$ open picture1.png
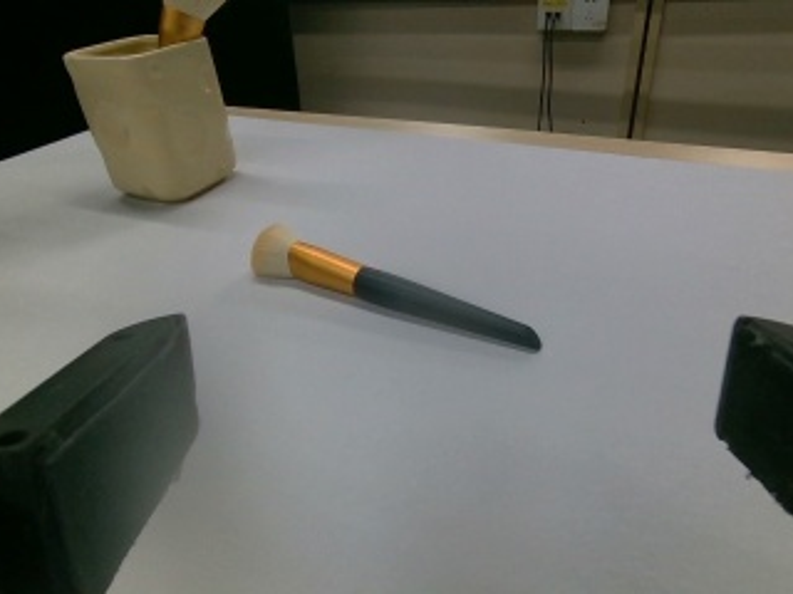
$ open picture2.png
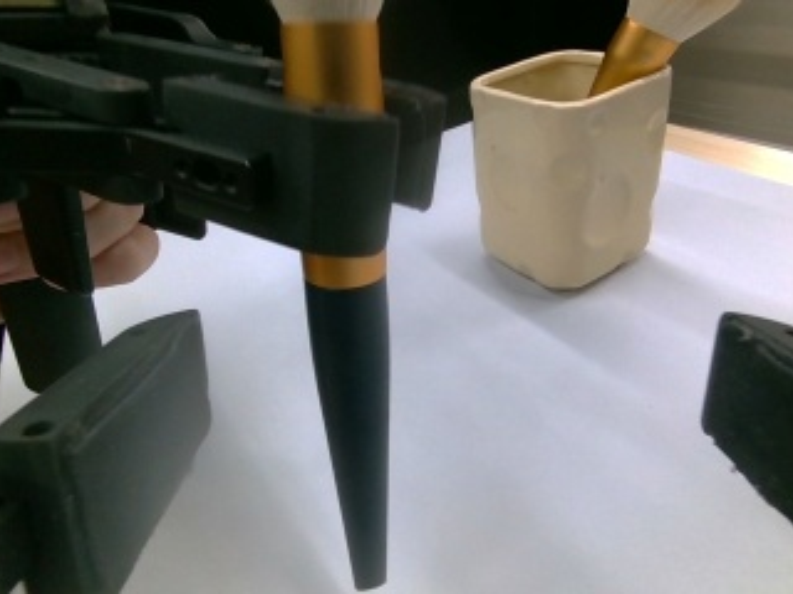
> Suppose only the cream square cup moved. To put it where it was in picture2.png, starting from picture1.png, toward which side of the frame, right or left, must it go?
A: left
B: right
B
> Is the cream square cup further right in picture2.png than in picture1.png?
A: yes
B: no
A
